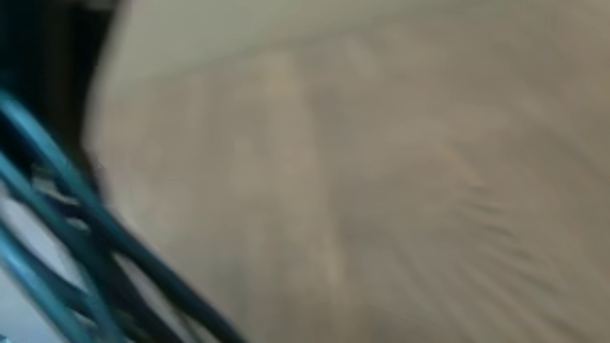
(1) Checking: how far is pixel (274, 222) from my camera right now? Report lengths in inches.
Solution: I'd say 22.1 inches.
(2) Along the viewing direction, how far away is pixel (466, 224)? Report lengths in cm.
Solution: Pixel (466, 224) sits about 49.4 centimetres away.
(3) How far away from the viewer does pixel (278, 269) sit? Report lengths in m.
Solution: Roughly 0.505 metres from the viewpoint.
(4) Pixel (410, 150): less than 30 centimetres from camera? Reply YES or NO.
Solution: NO
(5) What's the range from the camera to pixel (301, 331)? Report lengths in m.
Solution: About 0.441 metres from the camera.
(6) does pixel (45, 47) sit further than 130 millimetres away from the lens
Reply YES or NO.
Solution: YES
